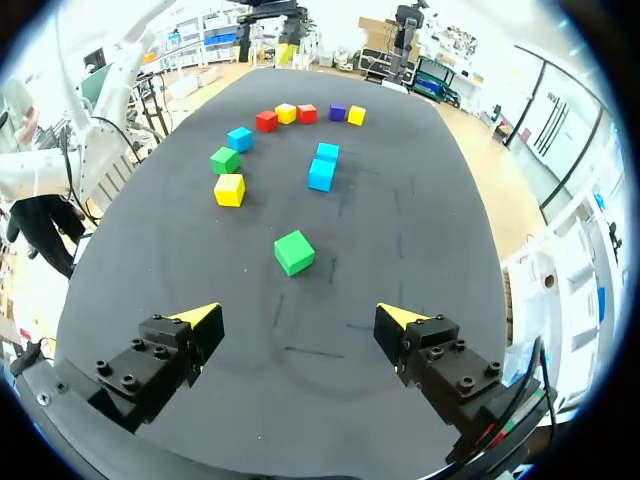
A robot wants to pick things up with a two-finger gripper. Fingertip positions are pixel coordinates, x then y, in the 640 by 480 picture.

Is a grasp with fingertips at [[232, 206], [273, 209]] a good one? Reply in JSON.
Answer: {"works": false, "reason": "finger_hits_object"}

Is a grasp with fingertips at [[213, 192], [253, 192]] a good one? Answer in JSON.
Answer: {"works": true}

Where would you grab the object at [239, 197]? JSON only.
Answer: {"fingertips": [[213, 199], [248, 195]]}

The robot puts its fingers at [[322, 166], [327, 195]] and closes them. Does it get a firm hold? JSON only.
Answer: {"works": true}

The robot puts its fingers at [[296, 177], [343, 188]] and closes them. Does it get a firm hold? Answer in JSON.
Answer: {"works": true}

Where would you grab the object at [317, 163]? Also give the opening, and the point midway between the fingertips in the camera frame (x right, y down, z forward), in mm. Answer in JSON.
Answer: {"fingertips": [[302, 176], [338, 183]], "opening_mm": 52, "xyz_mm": [21, -74, 288]}

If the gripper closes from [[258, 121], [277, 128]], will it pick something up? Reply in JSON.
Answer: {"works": true}

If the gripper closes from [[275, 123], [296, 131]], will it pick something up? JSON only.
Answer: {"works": false, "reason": "finger_hits_object"}

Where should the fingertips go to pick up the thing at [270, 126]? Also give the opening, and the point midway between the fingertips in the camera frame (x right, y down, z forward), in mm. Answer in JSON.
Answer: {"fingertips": [[247, 124], [287, 128]], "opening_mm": 82, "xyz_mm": [-73, -202, 358]}

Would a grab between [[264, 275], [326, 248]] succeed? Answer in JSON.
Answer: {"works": true}

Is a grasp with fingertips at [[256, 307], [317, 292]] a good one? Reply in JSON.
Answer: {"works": false, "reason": "misses"}

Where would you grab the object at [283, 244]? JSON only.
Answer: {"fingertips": [[272, 269], [313, 246]]}

